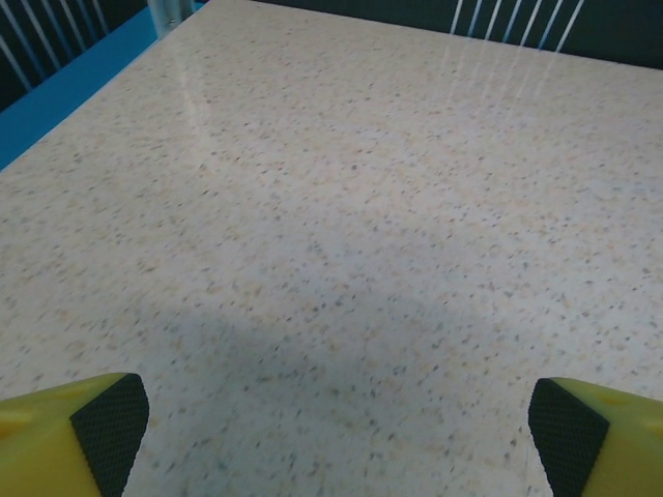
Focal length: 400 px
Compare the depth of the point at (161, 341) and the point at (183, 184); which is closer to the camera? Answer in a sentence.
Of the point at (161, 341) and the point at (183, 184), the shallower in depth is the point at (161, 341).
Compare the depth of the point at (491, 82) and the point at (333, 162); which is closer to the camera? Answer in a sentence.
Of the point at (491, 82) and the point at (333, 162), the shallower in depth is the point at (333, 162).
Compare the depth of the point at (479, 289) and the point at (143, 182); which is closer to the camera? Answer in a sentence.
Of the point at (479, 289) and the point at (143, 182), the shallower in depth is the point at (479, 289).
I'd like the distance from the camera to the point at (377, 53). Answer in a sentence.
The camera sees the point at (377, 53) at a depth of 396 millimeters.
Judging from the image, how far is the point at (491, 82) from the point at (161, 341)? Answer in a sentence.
In the real scene, the point at (491, 82) and the point at (161, 341) are separated by 352 millimeters, point to point.
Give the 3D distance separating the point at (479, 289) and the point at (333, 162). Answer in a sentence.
The distance separating the point at (479, 289) and the point at (333, 162) is roughly 133 millimeters.
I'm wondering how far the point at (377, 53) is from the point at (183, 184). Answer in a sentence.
The distance of the point at (183, 184) from the point at (377, 53) is about 245 millimeters.
